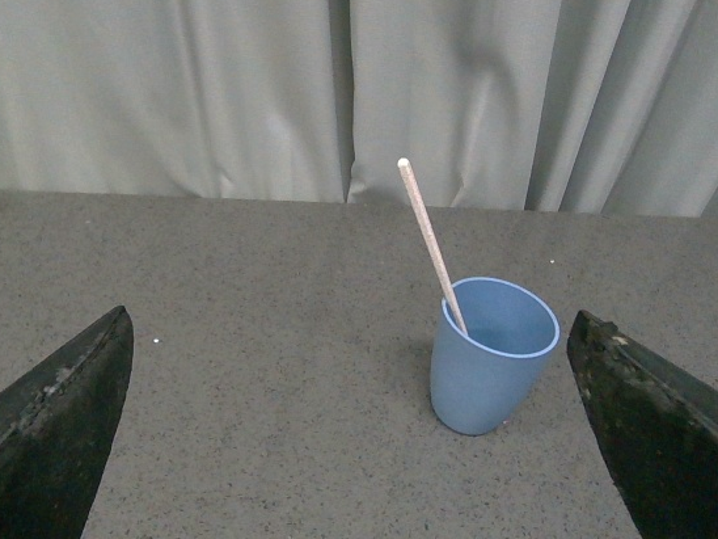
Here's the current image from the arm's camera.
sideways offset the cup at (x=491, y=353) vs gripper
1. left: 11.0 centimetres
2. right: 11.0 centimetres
2
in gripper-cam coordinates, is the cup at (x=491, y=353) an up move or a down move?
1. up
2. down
2
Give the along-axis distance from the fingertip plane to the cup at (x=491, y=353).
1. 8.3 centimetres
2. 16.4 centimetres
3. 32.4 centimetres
2
